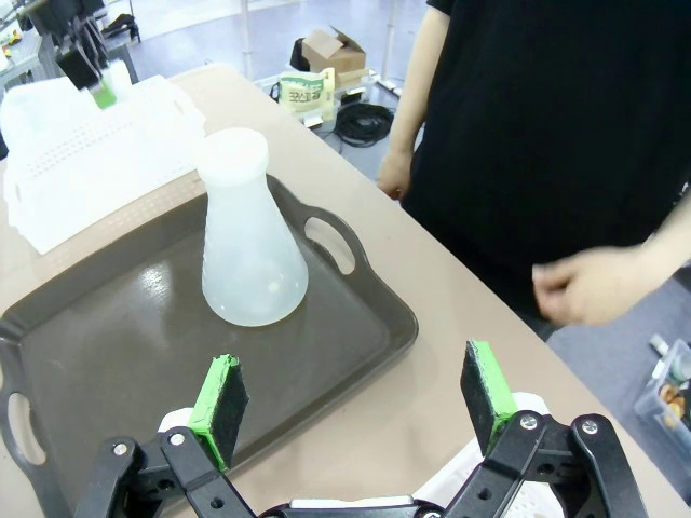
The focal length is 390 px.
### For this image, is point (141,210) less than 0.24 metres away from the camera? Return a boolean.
False

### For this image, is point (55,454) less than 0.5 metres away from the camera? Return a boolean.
True

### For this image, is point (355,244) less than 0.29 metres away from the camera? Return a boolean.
False

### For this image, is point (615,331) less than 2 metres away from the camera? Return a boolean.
True

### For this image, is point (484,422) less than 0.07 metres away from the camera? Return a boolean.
False

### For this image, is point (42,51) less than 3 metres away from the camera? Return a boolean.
True

